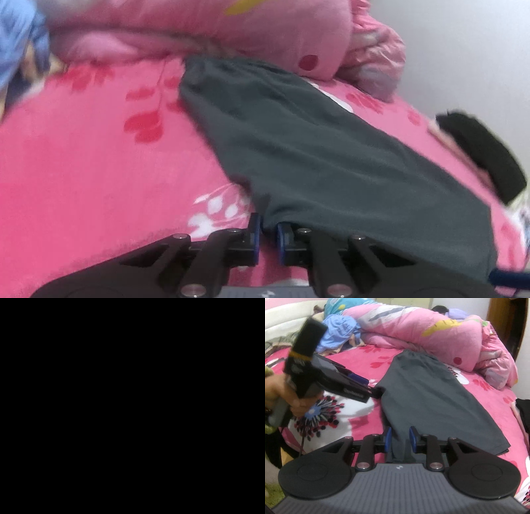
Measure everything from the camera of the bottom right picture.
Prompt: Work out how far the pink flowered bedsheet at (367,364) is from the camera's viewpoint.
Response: 456mm

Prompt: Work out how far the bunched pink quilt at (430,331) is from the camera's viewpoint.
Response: 497mm

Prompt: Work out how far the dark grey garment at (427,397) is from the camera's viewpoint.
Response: 298mm

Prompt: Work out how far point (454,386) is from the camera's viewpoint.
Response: 381mm

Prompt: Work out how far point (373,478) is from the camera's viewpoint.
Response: 47mm

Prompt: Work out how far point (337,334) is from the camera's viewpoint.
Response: 475mm

